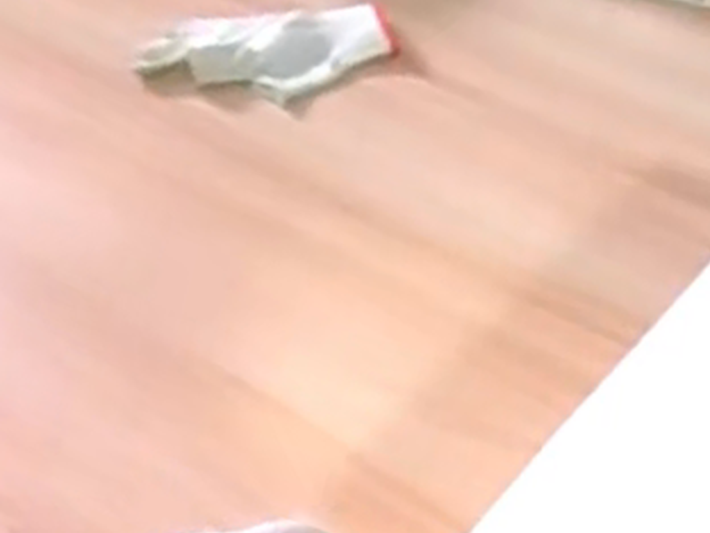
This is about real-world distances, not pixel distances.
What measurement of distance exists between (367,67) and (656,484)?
1.973 ft

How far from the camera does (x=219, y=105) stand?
3.294ft

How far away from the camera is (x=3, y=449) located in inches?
30.67

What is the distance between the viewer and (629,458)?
1.571 ft

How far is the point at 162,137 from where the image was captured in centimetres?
98.5

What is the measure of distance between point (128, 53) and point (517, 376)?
44.7 centimetres

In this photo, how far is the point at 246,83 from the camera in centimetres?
101.3

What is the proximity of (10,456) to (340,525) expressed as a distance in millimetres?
205

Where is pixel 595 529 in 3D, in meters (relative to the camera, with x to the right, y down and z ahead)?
(0.082, 0.089, 0.461)

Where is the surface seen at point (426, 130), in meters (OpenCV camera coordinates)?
(0.051, -0.096, 0.967)

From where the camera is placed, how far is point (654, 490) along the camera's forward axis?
1.550 ft

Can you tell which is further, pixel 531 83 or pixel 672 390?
pixel 531 83

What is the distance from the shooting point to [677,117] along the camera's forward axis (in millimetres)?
948

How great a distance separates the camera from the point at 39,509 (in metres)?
0.750

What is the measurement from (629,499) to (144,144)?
1.946ft

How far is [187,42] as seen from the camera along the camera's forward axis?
1.036 metres

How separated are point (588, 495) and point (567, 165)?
0.486m

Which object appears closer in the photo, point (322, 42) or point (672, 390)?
point (672, 390)

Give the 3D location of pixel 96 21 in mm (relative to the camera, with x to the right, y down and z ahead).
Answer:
(-209, -198, 1099)

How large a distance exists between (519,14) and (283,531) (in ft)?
2.422
